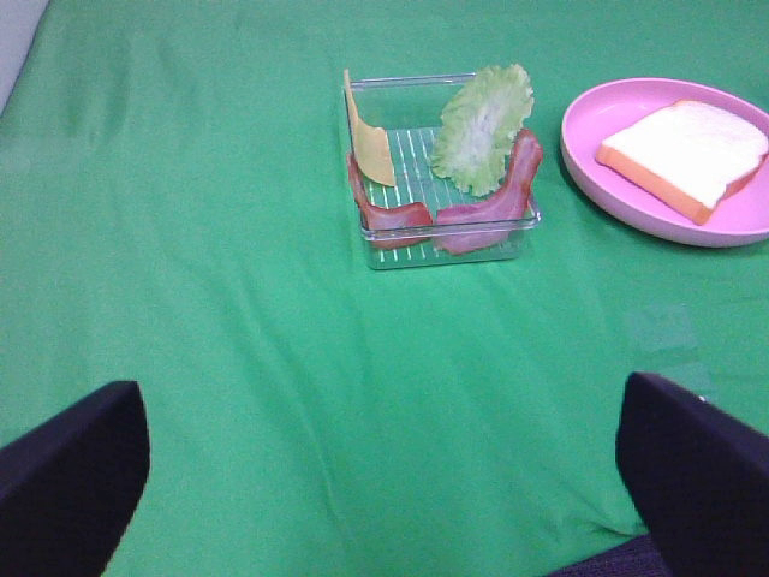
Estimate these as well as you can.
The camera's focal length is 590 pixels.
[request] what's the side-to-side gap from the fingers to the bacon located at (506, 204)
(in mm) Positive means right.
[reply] 106
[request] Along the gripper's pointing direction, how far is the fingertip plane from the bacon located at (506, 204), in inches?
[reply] 14.3
